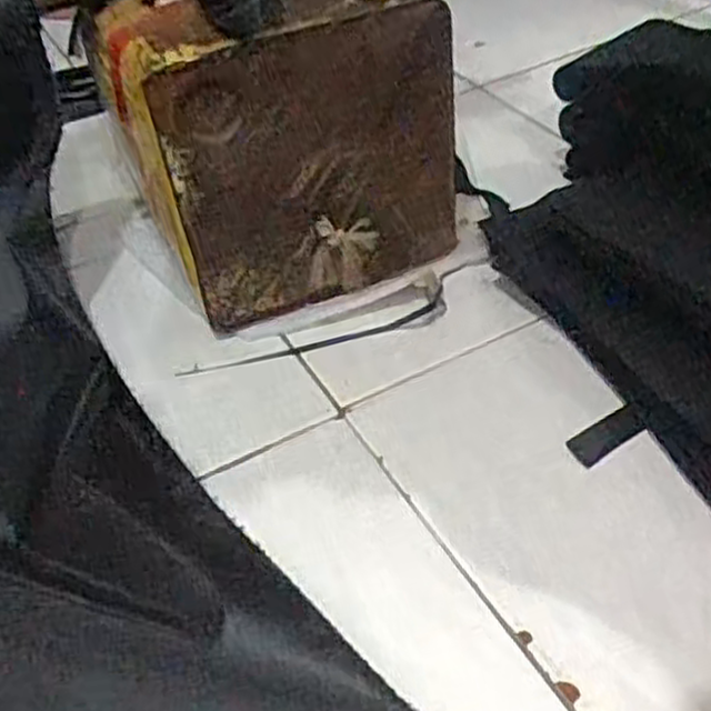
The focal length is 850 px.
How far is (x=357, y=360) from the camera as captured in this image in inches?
26.78

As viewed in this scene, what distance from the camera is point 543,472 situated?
0.59 m

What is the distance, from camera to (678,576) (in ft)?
1.68

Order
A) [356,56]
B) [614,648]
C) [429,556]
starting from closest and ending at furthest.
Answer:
[614,648], [429,556], [356,56]

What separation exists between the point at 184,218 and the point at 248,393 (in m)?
0.14

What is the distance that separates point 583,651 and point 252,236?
1.255 feet

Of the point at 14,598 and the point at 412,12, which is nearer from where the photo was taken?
the point at 14,598

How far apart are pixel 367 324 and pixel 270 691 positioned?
32.3 centimetres

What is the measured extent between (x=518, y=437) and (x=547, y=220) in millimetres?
244

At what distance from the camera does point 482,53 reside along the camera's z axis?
106.3cm

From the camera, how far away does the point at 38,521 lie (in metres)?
0.56

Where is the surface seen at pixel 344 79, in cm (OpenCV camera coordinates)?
(-0.7, -19.8, 61.8)

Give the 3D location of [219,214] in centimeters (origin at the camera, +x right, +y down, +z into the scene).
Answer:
(-10.1, -10.4, 64.3)

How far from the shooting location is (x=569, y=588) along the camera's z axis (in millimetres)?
512

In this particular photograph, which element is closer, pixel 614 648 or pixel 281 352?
pixel 614 648

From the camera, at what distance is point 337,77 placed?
0.61 metres

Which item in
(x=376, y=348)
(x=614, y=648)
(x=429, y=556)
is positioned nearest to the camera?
(x=614, y=648)

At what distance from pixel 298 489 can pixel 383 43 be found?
32.1cm

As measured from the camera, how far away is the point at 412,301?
0.72 metres

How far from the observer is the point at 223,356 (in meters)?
0.70

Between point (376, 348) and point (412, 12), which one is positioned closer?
point (412, 12)

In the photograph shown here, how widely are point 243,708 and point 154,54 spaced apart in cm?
41.2

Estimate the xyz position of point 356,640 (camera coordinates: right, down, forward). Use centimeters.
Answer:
(0.1, 16.6, 49.5)
